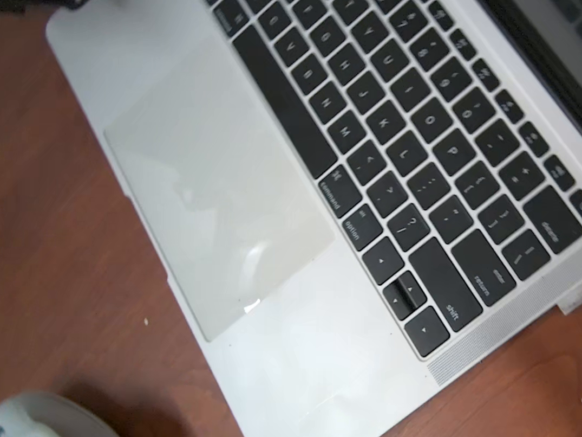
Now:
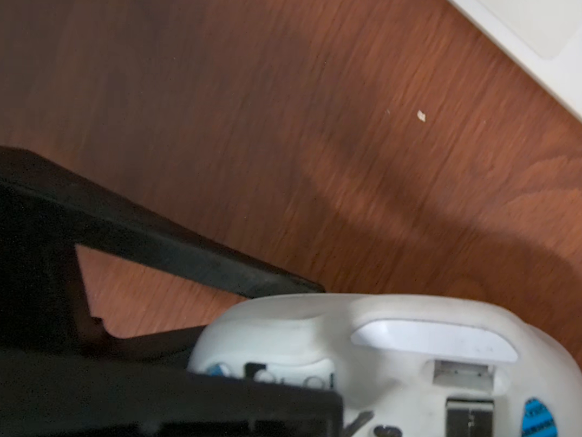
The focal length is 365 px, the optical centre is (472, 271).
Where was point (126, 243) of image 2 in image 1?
moved
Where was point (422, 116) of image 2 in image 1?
[146, 322]
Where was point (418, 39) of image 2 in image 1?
[155, 279]
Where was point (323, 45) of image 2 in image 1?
[108, 261]
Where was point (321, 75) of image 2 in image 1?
[102, 276]
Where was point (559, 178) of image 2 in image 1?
[202, 382]
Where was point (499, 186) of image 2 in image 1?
[174, 375]
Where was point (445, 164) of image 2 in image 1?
[151, 353]
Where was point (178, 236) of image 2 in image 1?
moved
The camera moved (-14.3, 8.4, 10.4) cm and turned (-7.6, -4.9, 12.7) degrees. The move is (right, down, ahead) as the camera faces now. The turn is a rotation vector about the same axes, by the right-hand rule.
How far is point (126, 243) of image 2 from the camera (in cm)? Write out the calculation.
In image 1: it moved, so can't triangulate
Depth by eye ≈ 9.0 cm
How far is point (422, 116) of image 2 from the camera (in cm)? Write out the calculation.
In image 1: (146, 322)
Lens distortion: small, but non-square pixels can throw off triangulation
Depth by eye ≈ 12.2 cm
